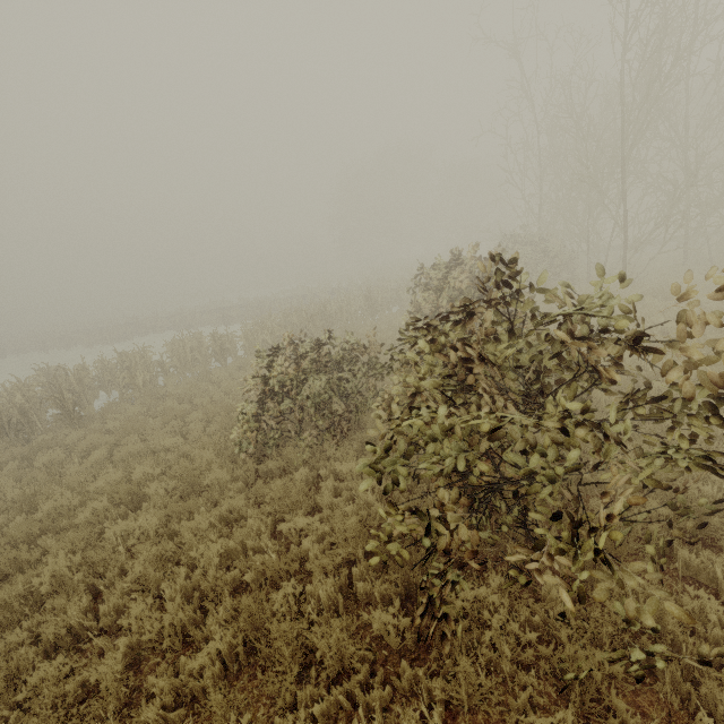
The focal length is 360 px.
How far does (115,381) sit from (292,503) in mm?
12797

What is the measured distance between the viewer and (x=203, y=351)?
54.6 ft

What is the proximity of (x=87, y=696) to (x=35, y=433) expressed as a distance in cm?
974

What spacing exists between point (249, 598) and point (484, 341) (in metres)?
4.08

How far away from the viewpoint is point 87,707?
3.96 m

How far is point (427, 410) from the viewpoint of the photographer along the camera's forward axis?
3529 millimetres

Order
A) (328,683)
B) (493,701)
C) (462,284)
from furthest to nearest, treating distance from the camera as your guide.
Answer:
(462,284) → (328,683) → (493,701)

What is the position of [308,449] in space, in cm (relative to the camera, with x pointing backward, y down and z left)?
(-759, 184, 113)

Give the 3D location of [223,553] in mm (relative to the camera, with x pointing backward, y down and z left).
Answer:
(-5535, 2932, 2119)

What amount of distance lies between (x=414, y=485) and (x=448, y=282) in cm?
507

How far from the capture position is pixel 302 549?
211 inches

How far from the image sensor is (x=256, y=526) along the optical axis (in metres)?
5.80

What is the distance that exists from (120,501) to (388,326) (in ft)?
40.0

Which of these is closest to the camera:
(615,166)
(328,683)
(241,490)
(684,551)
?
(328,683)

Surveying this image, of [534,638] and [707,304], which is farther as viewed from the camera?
[707,304]

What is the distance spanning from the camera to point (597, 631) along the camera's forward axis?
3.57 meters

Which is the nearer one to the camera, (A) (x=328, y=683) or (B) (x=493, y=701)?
(B) (x=493, y=701)

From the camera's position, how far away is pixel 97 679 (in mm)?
3980

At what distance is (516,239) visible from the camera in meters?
20.1

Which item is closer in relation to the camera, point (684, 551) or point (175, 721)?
point (175, 721)

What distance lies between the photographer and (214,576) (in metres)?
5.11
